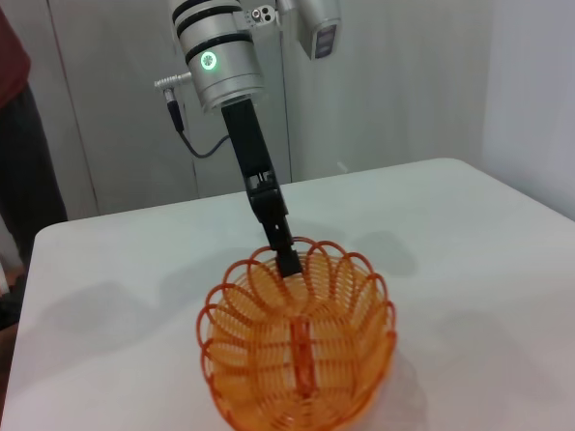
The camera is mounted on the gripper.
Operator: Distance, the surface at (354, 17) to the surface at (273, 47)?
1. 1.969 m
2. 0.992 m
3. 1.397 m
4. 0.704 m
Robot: 4
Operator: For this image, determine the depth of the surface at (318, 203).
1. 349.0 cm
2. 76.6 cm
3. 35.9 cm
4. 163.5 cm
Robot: 2
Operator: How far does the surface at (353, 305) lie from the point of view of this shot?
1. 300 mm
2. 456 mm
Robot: 2
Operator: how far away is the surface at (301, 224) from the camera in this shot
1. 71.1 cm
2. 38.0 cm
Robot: 1
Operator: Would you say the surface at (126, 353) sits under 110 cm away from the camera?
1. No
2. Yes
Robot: 2
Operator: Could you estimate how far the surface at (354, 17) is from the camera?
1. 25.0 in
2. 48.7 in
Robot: 2
